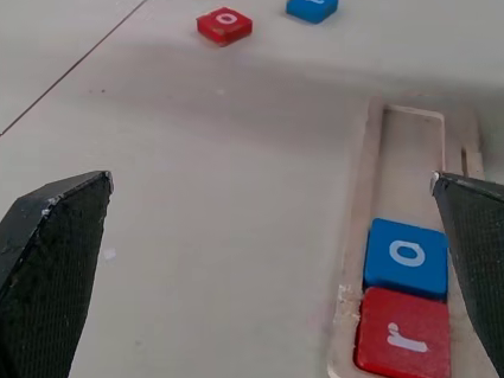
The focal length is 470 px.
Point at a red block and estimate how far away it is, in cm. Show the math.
Location: (402, 335)
Edge pixels: (358, 327), (450, 349)
Apparent size = √((450 − 358)² + (349 − 327)²) = 95 px
True size ≈ 3.3 cm
Distance from the camera = focal length × true size / apparent size = 470 × 3.3 / 95 = 16.3 cm
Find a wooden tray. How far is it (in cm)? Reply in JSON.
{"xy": [415, 138], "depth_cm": 25.2}
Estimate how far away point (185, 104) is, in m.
0.278
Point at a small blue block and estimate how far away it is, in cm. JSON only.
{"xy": [313, 5], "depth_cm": 35.0}
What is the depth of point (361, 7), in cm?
36.6
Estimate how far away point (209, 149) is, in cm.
24.9
